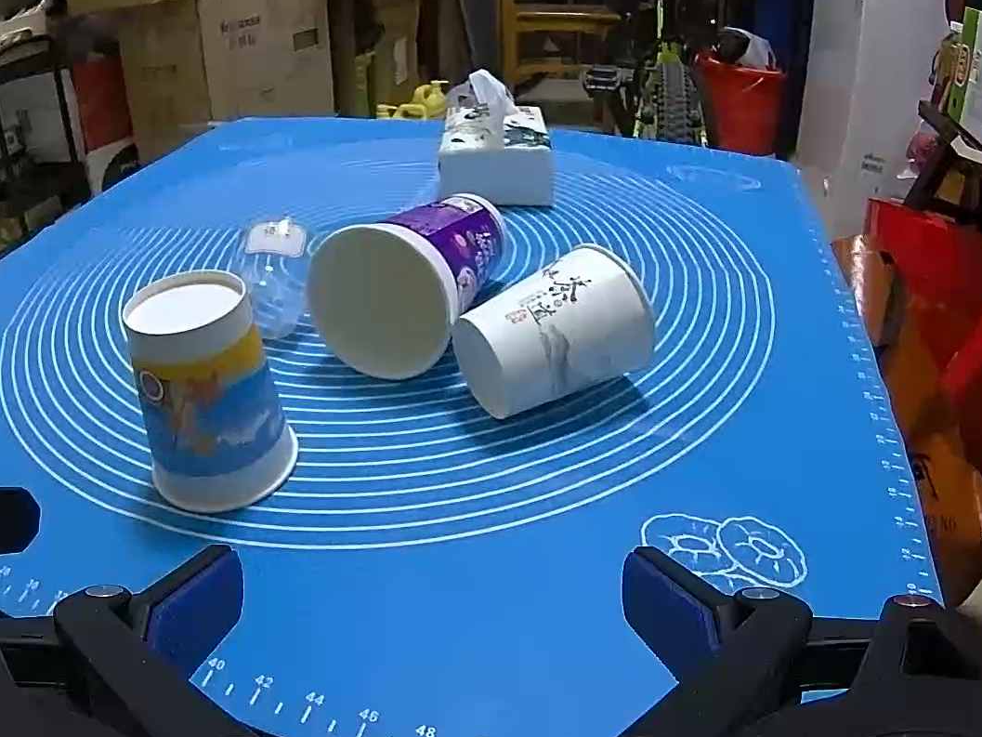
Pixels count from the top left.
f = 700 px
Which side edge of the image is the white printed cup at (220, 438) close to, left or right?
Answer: left
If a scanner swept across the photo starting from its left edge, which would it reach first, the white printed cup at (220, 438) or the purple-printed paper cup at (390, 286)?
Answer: the white printed cup
